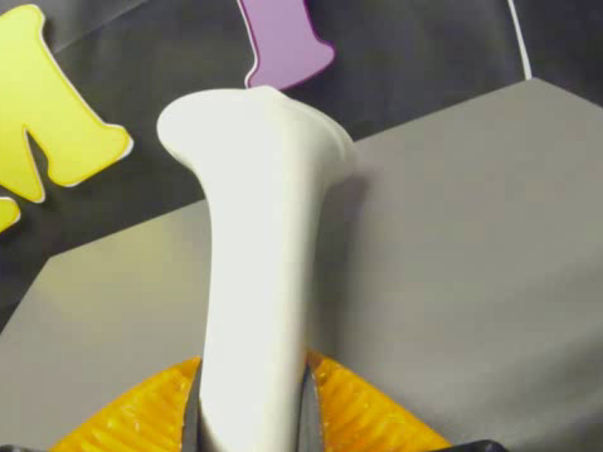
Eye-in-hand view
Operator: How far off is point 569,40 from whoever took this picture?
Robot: 35.9cm
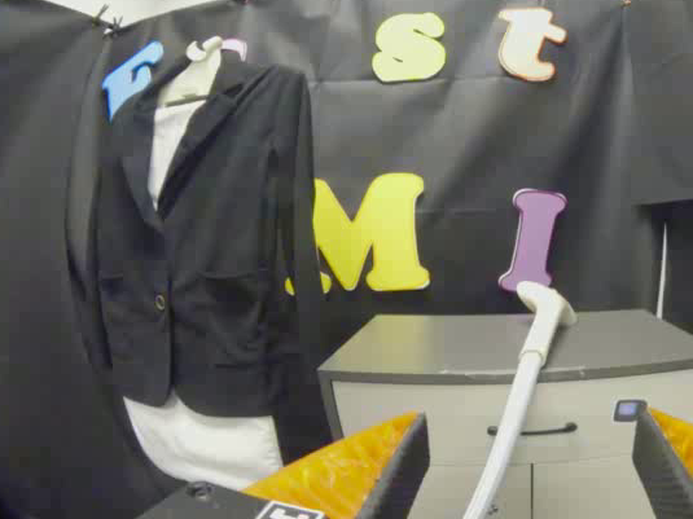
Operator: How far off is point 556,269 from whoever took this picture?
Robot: 93.3cm
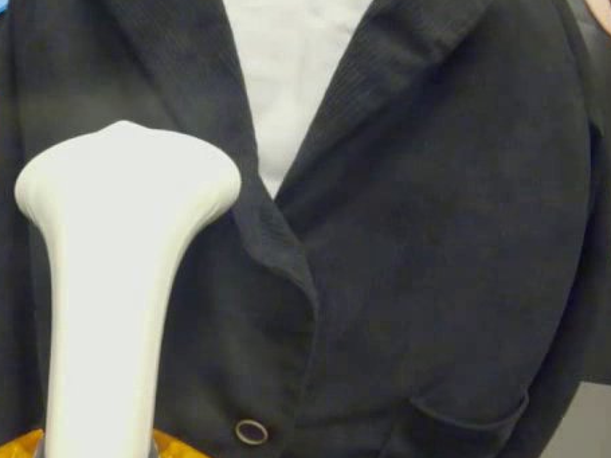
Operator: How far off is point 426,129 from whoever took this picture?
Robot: 21.9cm
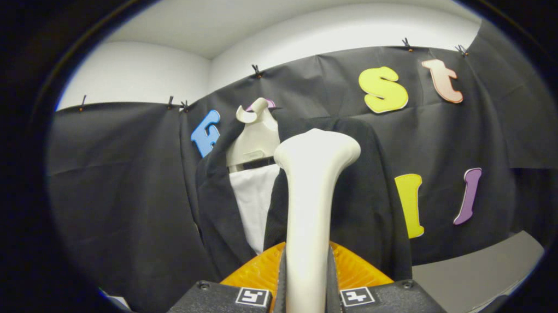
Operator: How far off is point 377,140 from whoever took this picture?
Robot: 24.8cm
